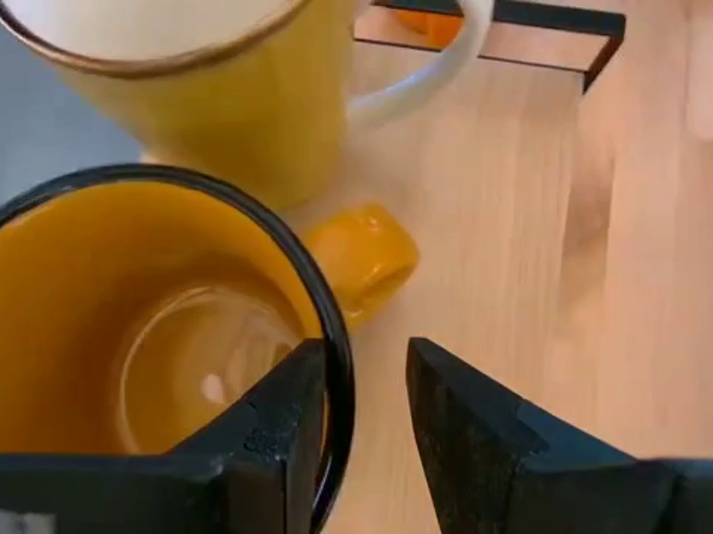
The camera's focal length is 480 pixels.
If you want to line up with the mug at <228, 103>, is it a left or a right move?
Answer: left
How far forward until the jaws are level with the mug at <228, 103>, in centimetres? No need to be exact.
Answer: 4 cm
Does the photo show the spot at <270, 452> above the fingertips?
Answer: no
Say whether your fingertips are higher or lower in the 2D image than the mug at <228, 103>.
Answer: lower
